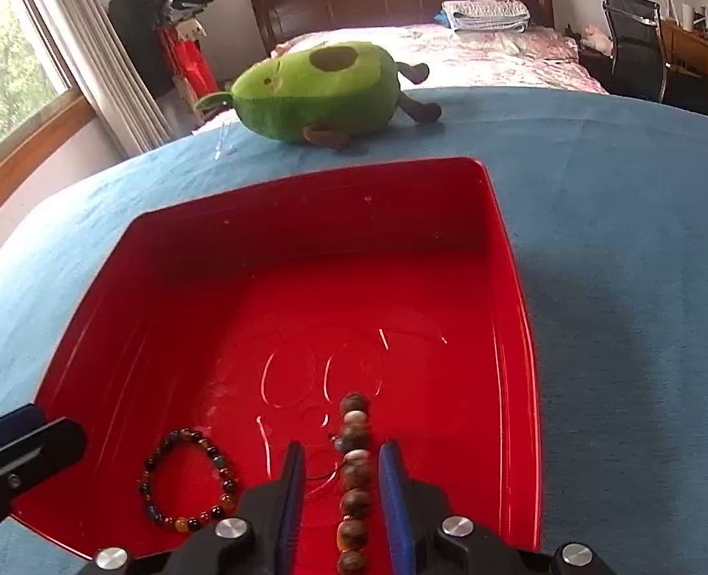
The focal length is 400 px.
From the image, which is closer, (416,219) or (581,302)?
(581,302)

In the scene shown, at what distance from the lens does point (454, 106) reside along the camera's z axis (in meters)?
0.43

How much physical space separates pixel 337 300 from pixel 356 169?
3.32 inches

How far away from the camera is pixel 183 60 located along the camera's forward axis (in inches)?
72.17

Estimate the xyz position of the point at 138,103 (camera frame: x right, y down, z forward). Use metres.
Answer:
(-1.066, -0.985, 1.669)

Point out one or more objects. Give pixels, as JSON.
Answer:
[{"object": "brown bead bracelet", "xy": [354, 492]}]

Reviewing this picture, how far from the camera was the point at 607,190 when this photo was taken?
28.1 cm

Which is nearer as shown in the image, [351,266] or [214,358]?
[214,358]

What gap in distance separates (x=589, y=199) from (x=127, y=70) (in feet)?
6.93

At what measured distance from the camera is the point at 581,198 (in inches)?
10.99

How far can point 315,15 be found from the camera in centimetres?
212.1

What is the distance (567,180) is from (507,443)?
23.7cm

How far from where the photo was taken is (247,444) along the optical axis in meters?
0.20

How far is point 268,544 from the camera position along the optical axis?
6.6 cm

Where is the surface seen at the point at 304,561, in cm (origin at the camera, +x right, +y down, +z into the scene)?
(-2.3, 12.6, 15.2)

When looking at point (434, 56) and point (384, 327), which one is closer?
point (384, 327)

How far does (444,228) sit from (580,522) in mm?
188

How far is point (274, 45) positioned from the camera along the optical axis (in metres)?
2.27
